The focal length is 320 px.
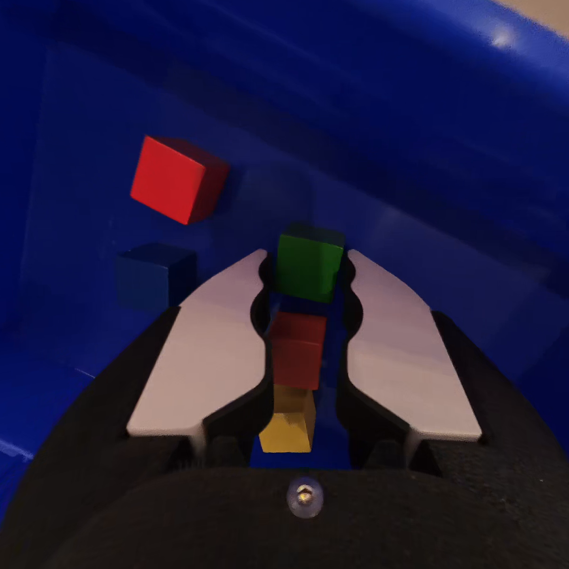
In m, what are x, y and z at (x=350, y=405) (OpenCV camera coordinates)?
(0.015, 0.027, 0.072)

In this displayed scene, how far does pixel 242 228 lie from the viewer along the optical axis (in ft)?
0.500

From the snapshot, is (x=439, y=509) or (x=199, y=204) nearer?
(x=439, y=509)

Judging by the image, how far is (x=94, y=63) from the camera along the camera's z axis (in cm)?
14.0

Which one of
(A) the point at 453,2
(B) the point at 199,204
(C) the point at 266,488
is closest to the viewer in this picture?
(A) the point at 453,2

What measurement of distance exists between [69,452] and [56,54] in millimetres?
163

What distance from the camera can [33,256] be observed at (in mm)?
184

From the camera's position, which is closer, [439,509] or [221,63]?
[439,509]

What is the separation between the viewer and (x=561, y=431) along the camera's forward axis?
123 mm

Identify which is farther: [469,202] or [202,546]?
[469,202]

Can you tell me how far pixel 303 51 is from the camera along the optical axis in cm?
5.7

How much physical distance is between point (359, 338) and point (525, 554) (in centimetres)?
4.9

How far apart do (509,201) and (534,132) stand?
0.048 m

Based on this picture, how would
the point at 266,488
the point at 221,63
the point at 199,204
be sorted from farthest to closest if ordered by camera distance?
the point at 199,204
the point at 221,63
the point at 266,488

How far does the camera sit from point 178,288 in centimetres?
15.1

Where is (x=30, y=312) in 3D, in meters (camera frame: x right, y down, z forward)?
(-0.145, 0.015, 0.199)

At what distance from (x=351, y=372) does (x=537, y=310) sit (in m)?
0.117

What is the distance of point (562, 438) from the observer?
4.76 inches

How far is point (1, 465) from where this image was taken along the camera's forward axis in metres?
0.160

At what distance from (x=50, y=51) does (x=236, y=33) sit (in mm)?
127

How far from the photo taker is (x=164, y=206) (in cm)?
12.8

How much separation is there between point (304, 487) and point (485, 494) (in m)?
0.031

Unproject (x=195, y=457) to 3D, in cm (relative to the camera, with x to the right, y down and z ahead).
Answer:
(-1.8, 3.5, 6.8)
